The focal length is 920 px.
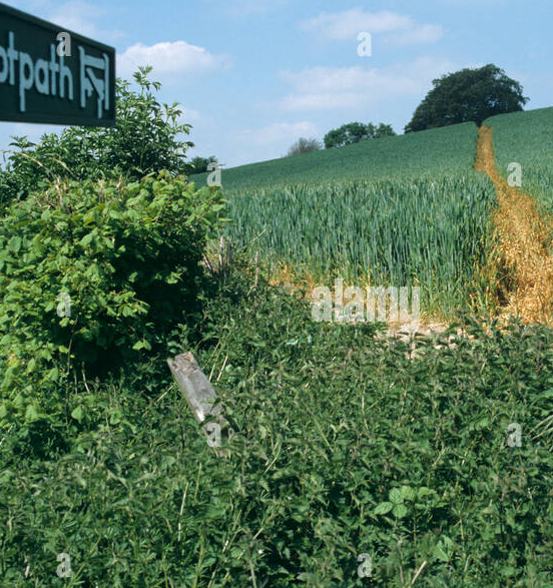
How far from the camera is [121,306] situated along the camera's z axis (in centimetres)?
735

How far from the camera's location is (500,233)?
10.8 m

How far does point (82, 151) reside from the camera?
1337 cm

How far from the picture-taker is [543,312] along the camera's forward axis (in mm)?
9121

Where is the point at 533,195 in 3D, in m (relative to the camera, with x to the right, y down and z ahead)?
(3.26, -1.25, 11.46)

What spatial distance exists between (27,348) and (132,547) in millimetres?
3946

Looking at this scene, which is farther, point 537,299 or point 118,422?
point 537,299

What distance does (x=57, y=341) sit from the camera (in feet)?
24.2

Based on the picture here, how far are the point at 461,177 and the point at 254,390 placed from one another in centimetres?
964

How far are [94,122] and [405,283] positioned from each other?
8890 millimetres

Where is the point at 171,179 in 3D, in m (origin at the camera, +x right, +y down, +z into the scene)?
(-1.01, -1.10, 9.19)

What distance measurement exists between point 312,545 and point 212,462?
73 centimetres

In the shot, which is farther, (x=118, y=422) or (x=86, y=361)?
(x=86, y=361)

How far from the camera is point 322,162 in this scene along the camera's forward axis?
50.6m

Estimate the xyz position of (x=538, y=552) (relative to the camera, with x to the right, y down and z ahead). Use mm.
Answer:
(1078, 1065, 3634)

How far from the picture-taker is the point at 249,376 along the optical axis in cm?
664

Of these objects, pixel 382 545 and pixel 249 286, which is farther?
pixel 249 286

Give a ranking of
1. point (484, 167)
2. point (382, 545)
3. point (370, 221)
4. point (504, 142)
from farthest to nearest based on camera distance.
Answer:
point (504, 142) → point (484, 167) → point (370, 221) → point (382, 545)

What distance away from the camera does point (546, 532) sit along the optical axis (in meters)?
3.77

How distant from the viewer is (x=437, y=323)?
10.0 meters

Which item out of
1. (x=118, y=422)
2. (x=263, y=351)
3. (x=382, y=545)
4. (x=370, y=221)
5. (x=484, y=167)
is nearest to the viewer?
(x=382, y=545)

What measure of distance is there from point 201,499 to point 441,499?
3.50 ft

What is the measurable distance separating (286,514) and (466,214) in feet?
25.4
